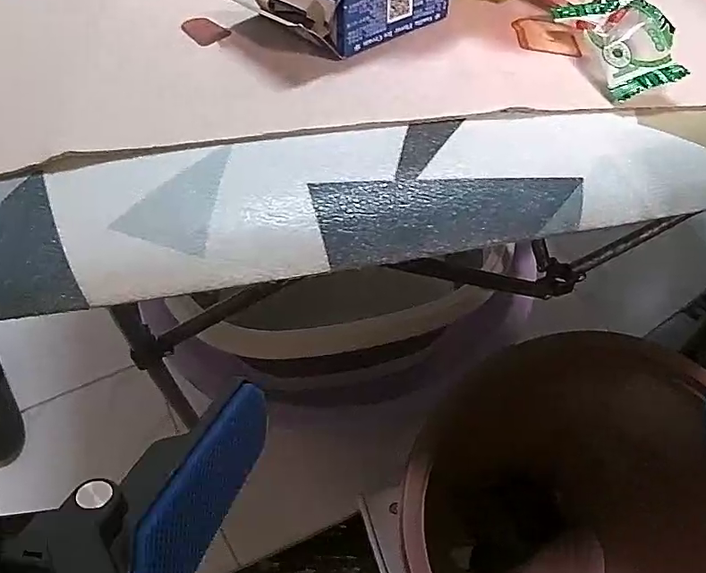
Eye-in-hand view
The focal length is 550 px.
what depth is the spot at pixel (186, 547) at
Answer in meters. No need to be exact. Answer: Looks like 0.09 m.
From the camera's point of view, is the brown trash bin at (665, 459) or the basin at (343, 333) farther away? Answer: The basin is the farther one.
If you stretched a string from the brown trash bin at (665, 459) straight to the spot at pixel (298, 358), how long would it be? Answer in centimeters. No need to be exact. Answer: About 33 cm, straight-line.
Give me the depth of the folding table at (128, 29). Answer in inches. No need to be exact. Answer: Somewhere near 11 in.
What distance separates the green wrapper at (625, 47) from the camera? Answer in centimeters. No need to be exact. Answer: About 25 cm from the camera.
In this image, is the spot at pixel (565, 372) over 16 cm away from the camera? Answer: yes
